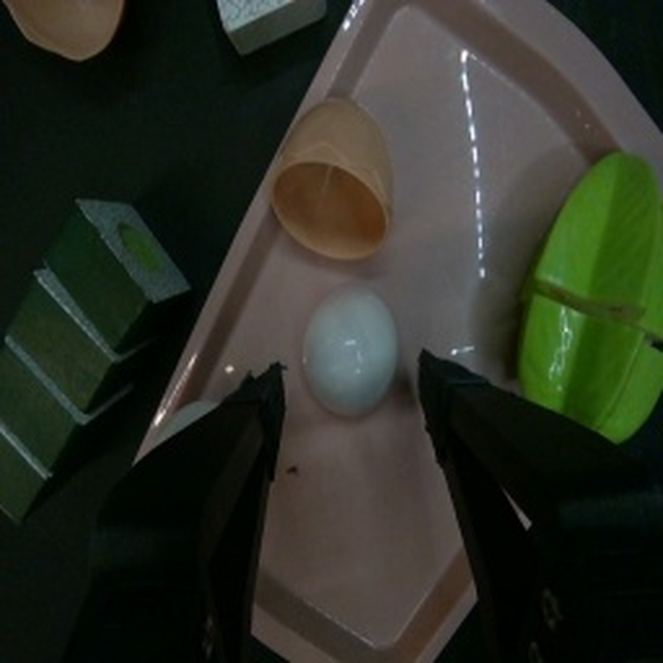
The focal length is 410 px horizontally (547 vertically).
- Would you say the spot at (19, 104) or the spot at (99, 325) is farther from the camera?
A) the spot at (99, 325)
B) the spot at (19, 104)
- B
- The spot at (99, 325) to the spot at (345, 159), how far?
A) 10.0 centimetres
B) 26.1 centimetres
C) 16.2 centimetres
- A
- Find the distance between the spot at (402, 130) and the camera.
A) 16.9 centimetres
B) 9.1 centimetres
- A
- Quick check: how far is the spot at (154, 187) from the spot at (402, 130)?
A) 6.9 centimetres
B) 2.8 centimetres
C) 10.9 centimetres
D) 4.4 centimetres
- C
